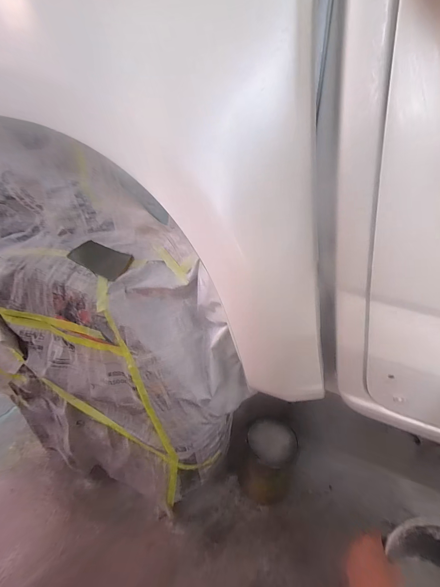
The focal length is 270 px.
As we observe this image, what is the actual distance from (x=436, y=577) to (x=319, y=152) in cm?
90.9

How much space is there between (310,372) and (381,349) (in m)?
0.122

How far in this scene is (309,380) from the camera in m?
0.488

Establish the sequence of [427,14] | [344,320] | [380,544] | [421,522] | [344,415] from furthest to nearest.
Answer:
[344,415], [421,522], [380,544], [344,320], [427,14]

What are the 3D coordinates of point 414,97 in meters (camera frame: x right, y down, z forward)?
(0.199, -0.201, 0.272)

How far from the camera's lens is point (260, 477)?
76.1 centimetres

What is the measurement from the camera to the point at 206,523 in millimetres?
785

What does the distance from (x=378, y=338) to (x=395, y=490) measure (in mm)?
804

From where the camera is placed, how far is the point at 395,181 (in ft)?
1.026

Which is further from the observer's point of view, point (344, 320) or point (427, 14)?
point (344, 320)

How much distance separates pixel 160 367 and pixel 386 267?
0.413 meters

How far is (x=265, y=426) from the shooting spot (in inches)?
32.79

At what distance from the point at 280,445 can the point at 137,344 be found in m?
0.550

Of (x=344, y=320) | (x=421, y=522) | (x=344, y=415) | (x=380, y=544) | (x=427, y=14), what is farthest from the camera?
(x=344, y=415)

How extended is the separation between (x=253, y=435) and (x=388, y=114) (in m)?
0.805

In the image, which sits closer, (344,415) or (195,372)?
(195,372)

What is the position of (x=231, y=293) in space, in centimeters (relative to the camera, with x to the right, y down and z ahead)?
(1.8, 0.0, 41.2)

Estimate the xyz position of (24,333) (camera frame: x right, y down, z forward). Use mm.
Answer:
(-483, 98, 657)

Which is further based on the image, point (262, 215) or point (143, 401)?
point (143, 401)

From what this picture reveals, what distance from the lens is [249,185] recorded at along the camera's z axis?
0.351m

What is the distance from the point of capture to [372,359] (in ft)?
1.392

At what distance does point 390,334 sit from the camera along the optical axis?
40.3cm

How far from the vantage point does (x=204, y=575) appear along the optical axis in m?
0.693
